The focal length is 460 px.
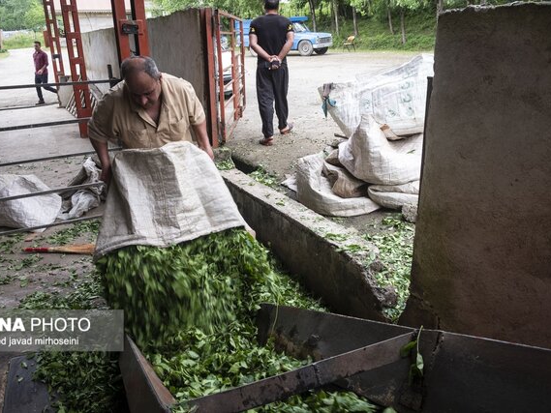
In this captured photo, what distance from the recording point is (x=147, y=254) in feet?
9.28

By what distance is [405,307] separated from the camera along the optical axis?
301cm

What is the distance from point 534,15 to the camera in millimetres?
1879

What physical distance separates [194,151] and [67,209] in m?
3.21

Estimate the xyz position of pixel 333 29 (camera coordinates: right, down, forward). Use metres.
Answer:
(4.32, -13.21, 34.67)

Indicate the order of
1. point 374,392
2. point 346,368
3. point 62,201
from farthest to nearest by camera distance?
point 62,201, point 374,392, point 346,368

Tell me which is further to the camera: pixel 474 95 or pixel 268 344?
pixel 268 344

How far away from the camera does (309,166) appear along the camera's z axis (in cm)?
485

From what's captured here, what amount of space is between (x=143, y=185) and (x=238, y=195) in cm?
180

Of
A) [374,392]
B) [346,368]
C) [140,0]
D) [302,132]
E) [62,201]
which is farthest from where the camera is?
[302,132]

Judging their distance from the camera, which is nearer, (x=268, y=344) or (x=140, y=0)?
(x=268, y=344)

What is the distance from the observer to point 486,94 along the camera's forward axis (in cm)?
212

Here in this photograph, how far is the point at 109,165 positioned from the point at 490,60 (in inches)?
102

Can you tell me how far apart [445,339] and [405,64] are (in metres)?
3.71

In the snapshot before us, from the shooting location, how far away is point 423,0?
78.9 feet

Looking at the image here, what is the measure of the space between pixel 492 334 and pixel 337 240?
1.36 metres

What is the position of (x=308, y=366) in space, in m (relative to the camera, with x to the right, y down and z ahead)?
(0.13, 0.64, 1.85)

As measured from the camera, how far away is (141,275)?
9.19 ft

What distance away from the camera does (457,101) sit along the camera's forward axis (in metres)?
2.26

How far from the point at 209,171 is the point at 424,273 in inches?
60.9

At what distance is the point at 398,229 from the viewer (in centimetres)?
421

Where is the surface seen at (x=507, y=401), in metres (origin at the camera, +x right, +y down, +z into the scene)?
(0.91, 0.76, 1.82)
